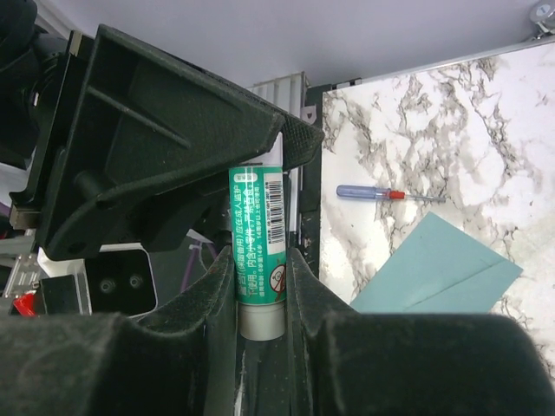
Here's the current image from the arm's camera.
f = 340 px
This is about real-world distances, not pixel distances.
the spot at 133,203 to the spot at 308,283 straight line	8.2 centimeters
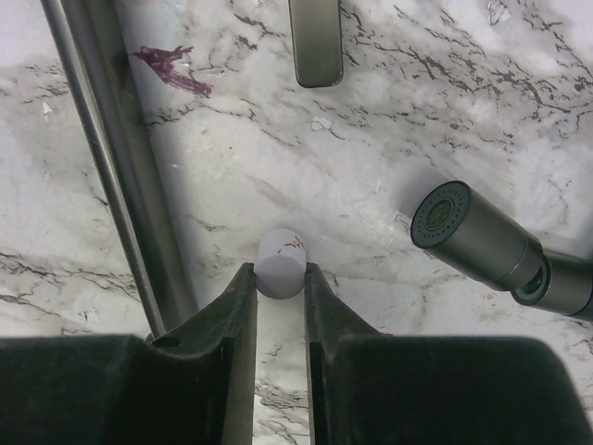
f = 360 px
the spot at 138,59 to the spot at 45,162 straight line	5.7 centimeters
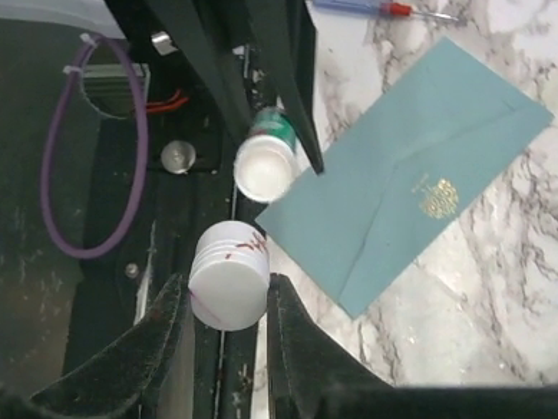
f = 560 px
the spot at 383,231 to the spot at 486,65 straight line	16.3 centimeters
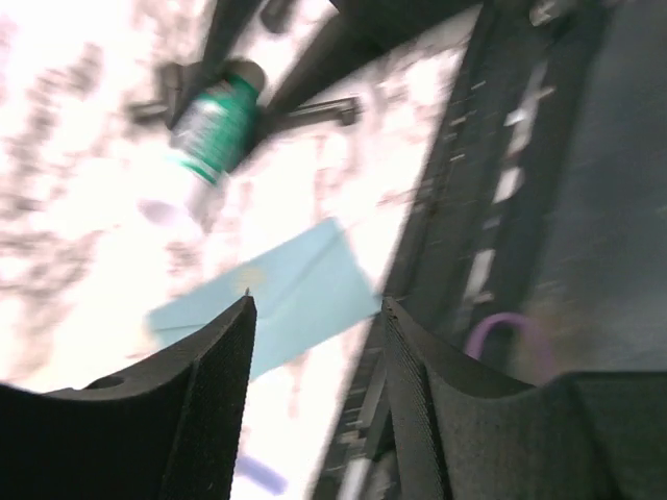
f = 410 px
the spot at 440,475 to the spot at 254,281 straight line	36.8 centimeters
